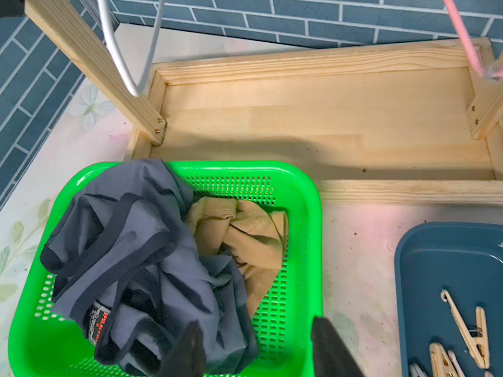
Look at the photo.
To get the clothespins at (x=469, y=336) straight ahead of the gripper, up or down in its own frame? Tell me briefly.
You'd move down.

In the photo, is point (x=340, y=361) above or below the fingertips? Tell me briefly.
Point (x=340, y=361) appears below the fingertips in the photo.

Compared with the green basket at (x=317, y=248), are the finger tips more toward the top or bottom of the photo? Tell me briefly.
The finger tips are closer to the bottom edge than the green basket at (x=317, y=248).

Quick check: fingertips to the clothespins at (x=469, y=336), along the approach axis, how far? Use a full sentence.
For the fingertips to be even with the clothespins at (x=469, y=336), the arm must advance 18.1 centimeters.

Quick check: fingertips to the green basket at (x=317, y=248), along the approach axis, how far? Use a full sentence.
For the fingertips to be even with the green basket at (x=317, y=248), the arm must advance 22.2 centimeters.

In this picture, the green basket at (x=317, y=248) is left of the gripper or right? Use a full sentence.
Horizontally, the green basket at (x=317, y=248) is offset from the gripper to the right.

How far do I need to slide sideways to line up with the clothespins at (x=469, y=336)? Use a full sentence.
The TCP must translate sideways to align with the clothespins at (x=469, y=336), by 25.0 centimeters right.

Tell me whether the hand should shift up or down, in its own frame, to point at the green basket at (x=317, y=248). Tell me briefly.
Go down.

